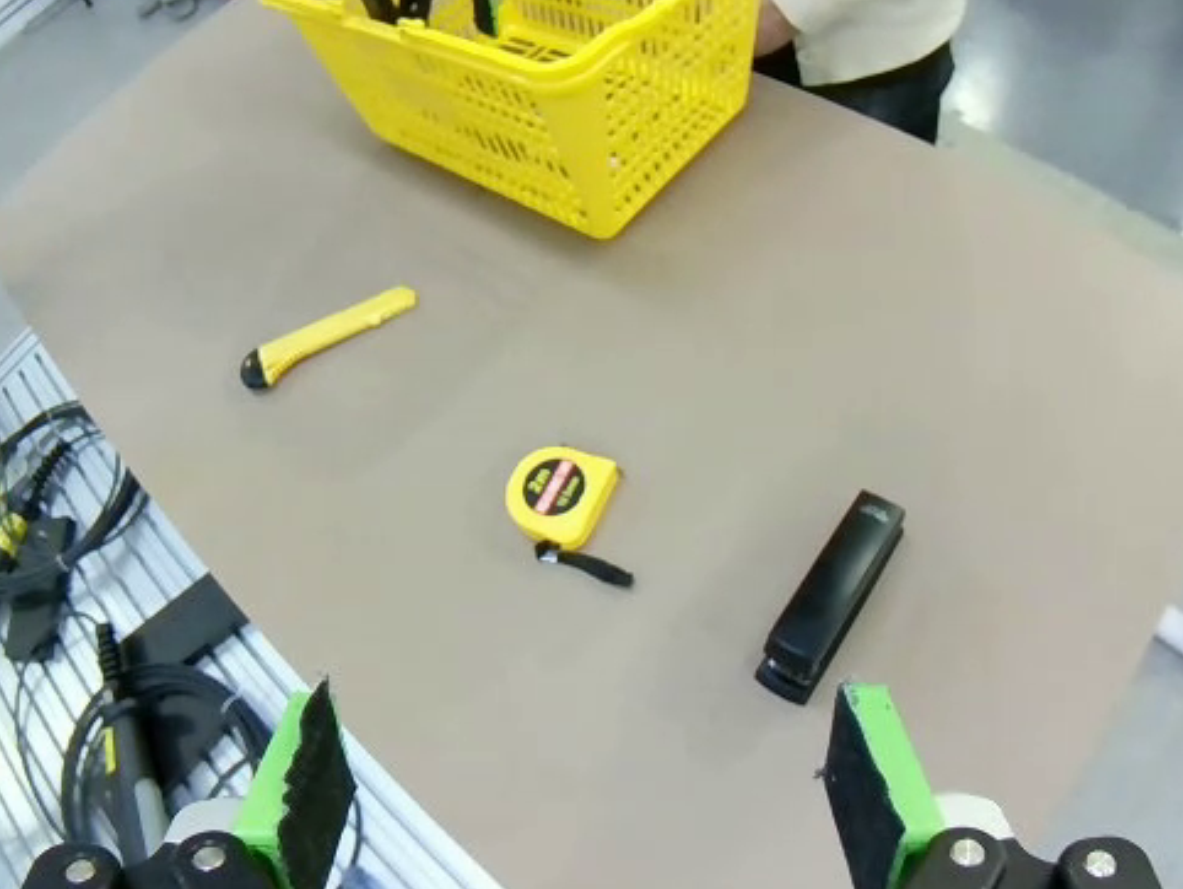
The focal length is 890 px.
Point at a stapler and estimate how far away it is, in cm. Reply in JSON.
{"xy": [830, 593], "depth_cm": 44.4}
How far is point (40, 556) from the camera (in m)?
0.775
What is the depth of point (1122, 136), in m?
1.784
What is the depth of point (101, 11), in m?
3.221
